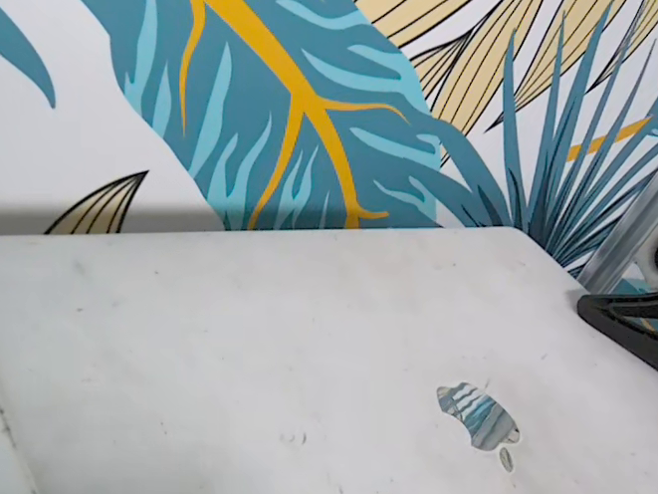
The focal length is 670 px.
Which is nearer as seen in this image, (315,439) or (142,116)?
(315,439)

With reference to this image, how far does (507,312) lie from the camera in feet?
1.041

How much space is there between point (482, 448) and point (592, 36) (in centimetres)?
41.2

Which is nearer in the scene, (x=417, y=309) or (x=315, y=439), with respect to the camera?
(x=315, y=439)

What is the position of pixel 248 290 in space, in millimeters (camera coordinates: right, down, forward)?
(-31, 17, 251)

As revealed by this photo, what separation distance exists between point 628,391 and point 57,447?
0.249m

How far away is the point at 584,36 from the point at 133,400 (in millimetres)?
475

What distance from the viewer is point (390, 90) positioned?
441 millimetres

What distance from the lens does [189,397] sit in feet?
0.643

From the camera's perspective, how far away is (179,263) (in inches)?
9.73

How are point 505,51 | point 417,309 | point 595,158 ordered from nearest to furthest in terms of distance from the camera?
1. point 417,309
2. point 505,51
3. point 595,158

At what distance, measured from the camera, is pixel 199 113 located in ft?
1.167

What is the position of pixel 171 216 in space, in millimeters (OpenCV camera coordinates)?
(-89, -13, 379)

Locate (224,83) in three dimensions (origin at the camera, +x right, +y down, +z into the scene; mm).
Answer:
(-54, -74, 355)

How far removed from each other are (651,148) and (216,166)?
0.535m

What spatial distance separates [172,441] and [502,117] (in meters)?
0.422

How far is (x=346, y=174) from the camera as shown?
0.458 metres

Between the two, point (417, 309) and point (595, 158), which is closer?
point (417, 309)

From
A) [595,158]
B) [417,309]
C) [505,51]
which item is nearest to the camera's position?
[417,309]

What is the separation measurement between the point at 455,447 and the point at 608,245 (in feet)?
2.135

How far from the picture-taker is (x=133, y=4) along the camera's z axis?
0.305m

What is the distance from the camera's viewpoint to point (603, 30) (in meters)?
0.559

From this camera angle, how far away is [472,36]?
0.462 metres
